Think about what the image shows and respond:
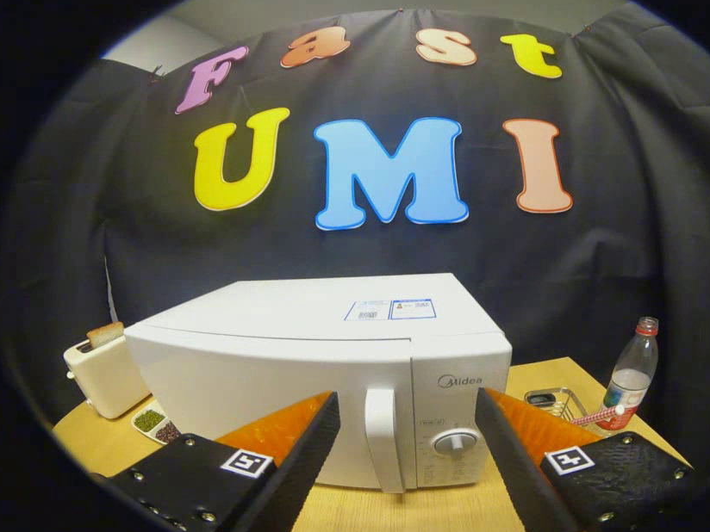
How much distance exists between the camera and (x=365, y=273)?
640mm

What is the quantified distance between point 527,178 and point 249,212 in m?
0.685

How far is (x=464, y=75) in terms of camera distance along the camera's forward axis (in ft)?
1.838

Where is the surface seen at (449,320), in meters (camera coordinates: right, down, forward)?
(0.075, 0.050, 0.213)

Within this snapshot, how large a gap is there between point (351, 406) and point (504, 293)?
1.661ft

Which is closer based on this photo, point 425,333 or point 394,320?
point 425,333

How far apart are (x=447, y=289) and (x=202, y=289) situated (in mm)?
672

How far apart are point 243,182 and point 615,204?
94.5cm

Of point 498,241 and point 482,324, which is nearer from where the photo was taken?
point 482,324

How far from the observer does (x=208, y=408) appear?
0.210 m

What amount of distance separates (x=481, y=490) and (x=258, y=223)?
2.414ft

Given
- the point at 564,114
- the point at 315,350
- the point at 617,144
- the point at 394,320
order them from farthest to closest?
the point at 564,114 > the point at 617,144 > the point at 394,320 > the point at 315,350

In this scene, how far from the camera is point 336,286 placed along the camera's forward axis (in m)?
0.375

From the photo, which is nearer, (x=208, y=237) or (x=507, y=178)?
(x=507, y=178)

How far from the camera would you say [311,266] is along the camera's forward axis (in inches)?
26.06

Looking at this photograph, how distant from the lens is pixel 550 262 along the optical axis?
0.531 metres

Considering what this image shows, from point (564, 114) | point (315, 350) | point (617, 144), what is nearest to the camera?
point (315, 350)

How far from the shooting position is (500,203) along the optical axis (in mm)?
566

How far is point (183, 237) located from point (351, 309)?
0.684 meters

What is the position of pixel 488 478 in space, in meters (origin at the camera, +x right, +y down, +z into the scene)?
(0.138, 0.282, 0.206)

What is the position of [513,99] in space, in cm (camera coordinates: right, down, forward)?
(38.6, -52.9, 53.7)

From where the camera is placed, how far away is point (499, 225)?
0.569m

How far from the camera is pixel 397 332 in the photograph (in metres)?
0.199
